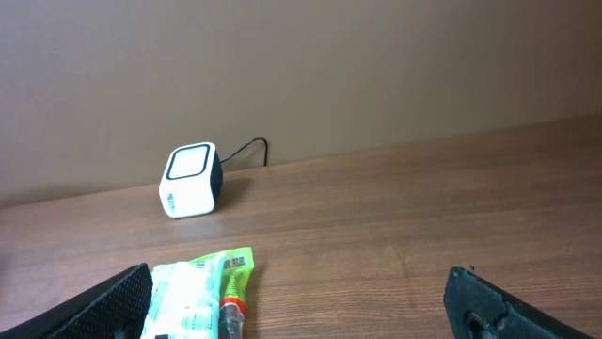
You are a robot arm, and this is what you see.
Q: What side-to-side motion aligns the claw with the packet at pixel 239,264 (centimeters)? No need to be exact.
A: 7 to the left
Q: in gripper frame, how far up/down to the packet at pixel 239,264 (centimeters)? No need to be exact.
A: 17 down
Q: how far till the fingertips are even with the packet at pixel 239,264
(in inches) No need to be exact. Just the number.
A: 8
